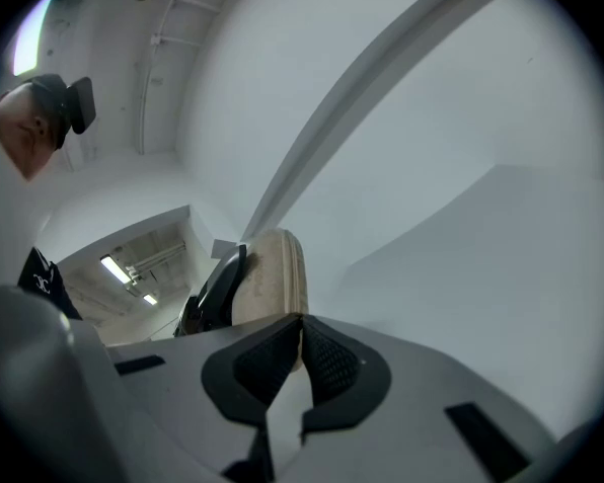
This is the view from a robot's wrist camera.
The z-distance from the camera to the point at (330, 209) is 1.00 m.
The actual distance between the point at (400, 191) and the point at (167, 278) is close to 6.03 m.
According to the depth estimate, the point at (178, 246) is 3.14 m from the camera.
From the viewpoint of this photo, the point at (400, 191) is 0.73 m away.
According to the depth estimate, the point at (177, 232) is 3.16 m from the camera.
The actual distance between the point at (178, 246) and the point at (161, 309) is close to 3.04 m.
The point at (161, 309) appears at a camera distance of 3.92 m.
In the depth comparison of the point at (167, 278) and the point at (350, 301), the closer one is the point at (350, 301).
